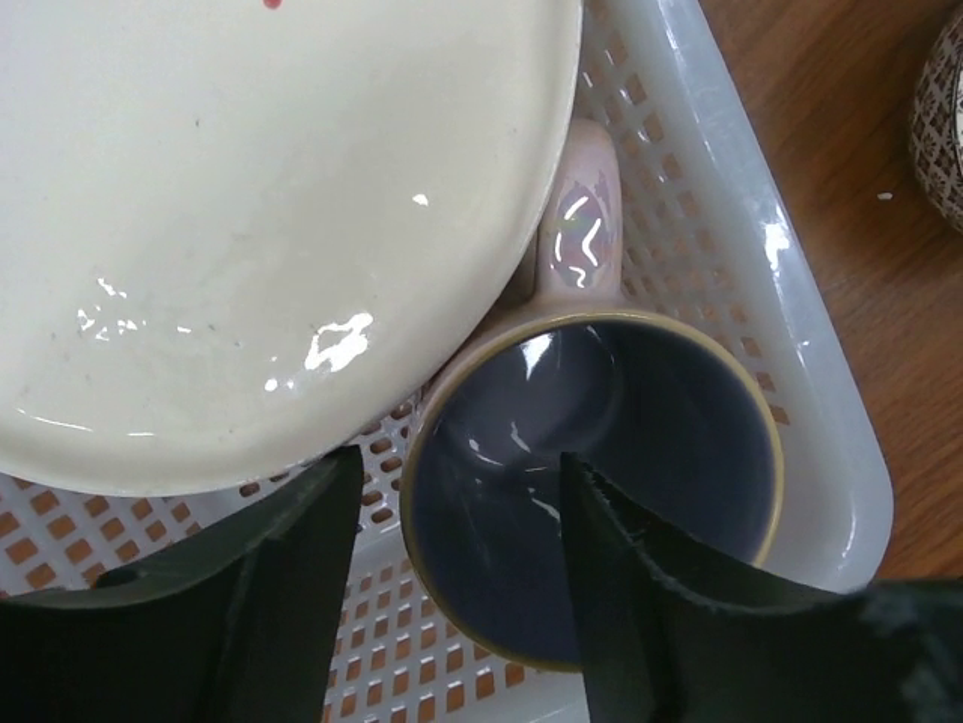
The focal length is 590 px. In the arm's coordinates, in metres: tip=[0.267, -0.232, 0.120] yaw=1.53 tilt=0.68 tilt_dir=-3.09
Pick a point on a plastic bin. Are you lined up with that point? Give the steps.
Plastic bin: at (713, 255)
Where the gripper would land, going straight down: (458, 463)
Gap right in the image: about 0.064 m
Gap up in the image: about 0.053 m
Image right, in the arm's axes = (cos(yaw), sin(yaw)) = (cos(1.53), sin(1.53)) = (0.041, 0.999)
Image up, in the arm's axes = (-sin(yaw), cos(yaw)) = (-0.999, 0.041)
Move = gap right * image right + gap up * image up = 0.064 * (0.041, 0.999) + 0.053 * (-0.999, 0.041) = (-0.050, 0.066) m
New position = tip + move = (0.267, -0.232) + (-0.050, 0.066) = (0.217, -0.166) m
Length of the move = sqrt((-0.050)^2 + 0.066^2) = 0.083 m
Lined up (within 0.02 m)? 0.083 >= 0.02, so no
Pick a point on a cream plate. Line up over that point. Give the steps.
Cream plate: at (268, 207)
Where the gripper would land, going straight down: (458, 463)
Gap right in the image: about -0.043 m
Gap up in the image: about 0.062 m
Image right, in the arm's axes = (cos(yaw), sin(yaw)) = (cos(1.53), sin(1.53)) = (0.041, 0.999)
Image up, in the arm's axes = (-sin(yaw), cos(yaw)) = (-0.999, 0.041)
Move = gap right * image right + gap up * image up = -0.043 * (0.041, 0.999) + 0.062 * (-0.999, 0.041) = (-0.064, -0.040) m
New position = tip + move = (0.267, -0.232) + (-0.064, -0.040) = (0.203, -0.272) m
Length of the move = sqrt((-0.064)^2 + (-0.040)^2) = 0.075 m
Lined up before the move (within 0.02 m)? 0.075 >= 0.02, so no
